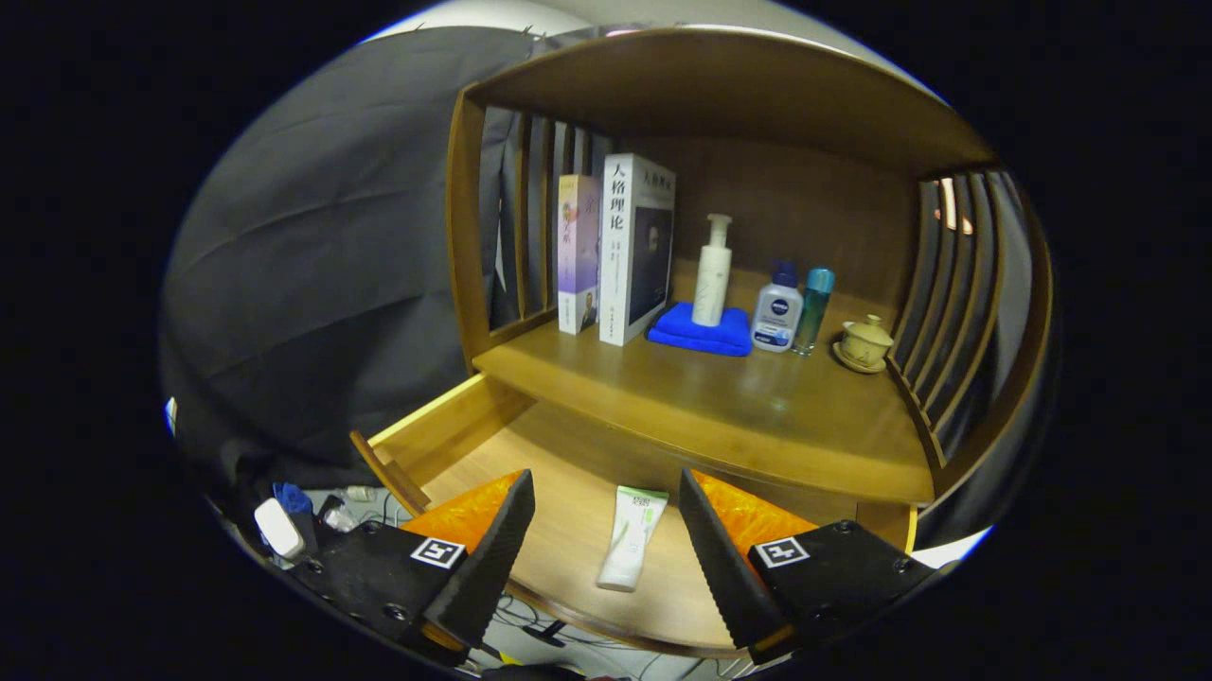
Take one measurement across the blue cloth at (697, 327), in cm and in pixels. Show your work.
True size ≈ 12.7 cm
Edges: (656, 322), (749, 334)
Size in the image = √((749 - 656)² + (334 - 322)²) = 94 px
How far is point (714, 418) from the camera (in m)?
0.27
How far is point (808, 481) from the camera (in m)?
0.19
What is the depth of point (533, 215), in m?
0.77
